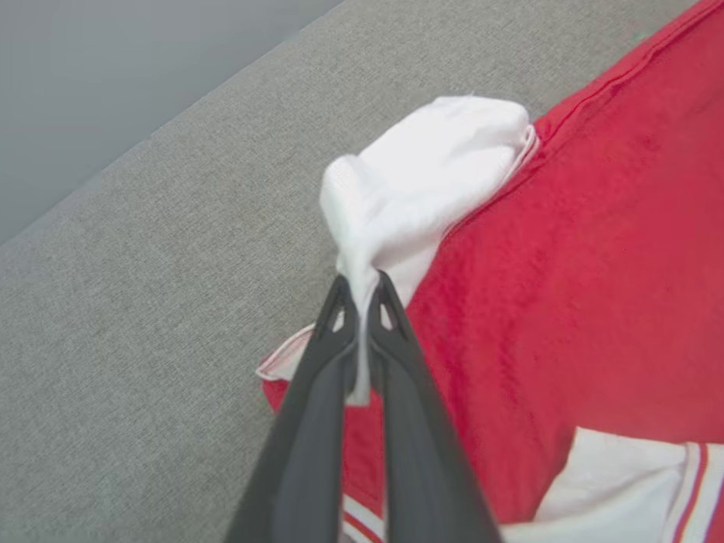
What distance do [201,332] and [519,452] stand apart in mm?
147

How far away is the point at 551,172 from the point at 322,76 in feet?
0.465

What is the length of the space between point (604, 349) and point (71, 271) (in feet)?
0.863

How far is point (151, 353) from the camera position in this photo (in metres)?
0.177

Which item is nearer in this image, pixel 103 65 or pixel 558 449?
pixel 558 449

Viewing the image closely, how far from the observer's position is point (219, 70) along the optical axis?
1.400ft

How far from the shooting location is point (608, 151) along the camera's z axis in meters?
0.189

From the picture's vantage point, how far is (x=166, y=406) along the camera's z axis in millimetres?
170

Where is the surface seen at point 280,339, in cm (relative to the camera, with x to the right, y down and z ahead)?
(-3.8, 3.2, 17.6)

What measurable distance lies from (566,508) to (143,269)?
0.217 meters

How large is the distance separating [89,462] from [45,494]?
0.082 feet

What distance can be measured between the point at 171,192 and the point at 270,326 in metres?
0.099

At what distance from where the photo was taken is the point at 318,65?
0.751ft

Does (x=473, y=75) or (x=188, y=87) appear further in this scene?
(x=188, y=87)

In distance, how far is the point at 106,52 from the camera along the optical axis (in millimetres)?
340

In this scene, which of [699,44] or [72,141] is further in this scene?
[72,141]

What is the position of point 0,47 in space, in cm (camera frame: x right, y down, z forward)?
(-30.1, -18.6, 28.1)

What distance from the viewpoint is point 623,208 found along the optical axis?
7.18 inches

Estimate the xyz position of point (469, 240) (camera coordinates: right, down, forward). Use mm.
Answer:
(50, -15, 177)

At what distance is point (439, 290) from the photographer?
17.1cm

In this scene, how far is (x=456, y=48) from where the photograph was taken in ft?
0.733

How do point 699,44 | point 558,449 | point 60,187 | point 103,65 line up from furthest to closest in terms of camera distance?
point 60,187 > point 103,65 > point 699,44 > point 558,449

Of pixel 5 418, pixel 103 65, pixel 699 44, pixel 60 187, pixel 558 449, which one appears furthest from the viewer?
pixel 60 187
